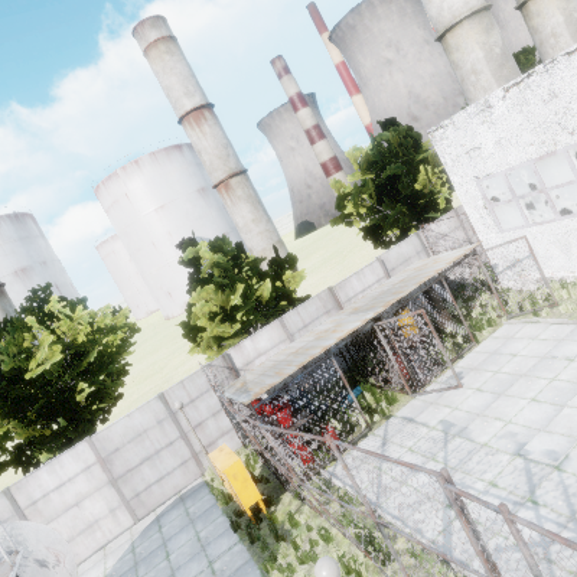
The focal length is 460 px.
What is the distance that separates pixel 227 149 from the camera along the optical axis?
66.7 m

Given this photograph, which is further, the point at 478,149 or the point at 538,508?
the point at 478,149

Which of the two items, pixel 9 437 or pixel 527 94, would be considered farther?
pixel 9 437

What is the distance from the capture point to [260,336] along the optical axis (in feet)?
65.9

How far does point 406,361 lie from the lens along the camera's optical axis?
53.7 ft

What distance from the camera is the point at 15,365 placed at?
18365 millimetres

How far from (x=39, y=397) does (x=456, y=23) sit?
25746mm

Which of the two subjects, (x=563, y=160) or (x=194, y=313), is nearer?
(x=194, y=313)

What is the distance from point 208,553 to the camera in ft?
44.9

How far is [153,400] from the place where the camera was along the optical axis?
18207 millimetres

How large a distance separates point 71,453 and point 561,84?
20.9m

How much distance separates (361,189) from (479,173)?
320 inches

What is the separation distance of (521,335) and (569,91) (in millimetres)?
8150

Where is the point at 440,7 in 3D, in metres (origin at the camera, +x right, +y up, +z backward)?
(7.74, 14.30, -22.57)

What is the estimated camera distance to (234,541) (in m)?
13.6

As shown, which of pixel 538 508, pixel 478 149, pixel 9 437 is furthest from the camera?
pixel 9 437

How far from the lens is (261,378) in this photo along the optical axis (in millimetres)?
15580

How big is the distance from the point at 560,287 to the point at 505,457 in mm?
9881

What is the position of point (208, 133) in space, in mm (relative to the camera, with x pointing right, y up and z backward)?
(-11610, 22586, -65718)

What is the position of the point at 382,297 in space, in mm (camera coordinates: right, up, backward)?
(3549, -311, -17364)

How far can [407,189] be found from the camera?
2523 centimetres

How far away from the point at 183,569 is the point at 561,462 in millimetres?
10373

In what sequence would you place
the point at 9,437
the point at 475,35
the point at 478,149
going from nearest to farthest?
1. the point at 478,149
2. the point at 9,437
3. the point at 475,35
